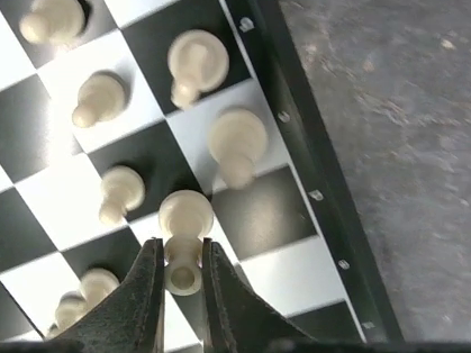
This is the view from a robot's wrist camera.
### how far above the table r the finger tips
0.047 m.

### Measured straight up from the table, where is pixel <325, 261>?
0.017 m.

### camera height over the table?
0.171 m.

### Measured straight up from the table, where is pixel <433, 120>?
0.000 m.

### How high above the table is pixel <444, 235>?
0.000 m.

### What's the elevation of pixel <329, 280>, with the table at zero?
0.017 m.

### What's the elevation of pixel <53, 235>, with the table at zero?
0.017 m.

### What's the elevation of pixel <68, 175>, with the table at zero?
0.017 m.

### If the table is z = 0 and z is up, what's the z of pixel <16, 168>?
0.017 m.

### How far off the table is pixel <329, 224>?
0.017 m.

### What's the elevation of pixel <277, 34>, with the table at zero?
0.016 m.

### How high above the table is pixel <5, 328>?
0.017 m.

